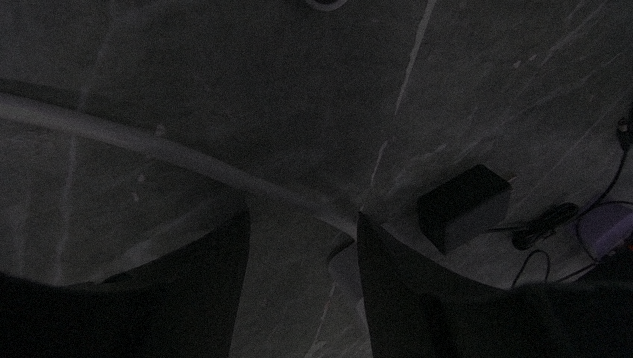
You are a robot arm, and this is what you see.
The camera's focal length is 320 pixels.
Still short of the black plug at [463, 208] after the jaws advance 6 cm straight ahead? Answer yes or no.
no
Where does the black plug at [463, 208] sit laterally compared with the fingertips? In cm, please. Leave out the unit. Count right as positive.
+9.0
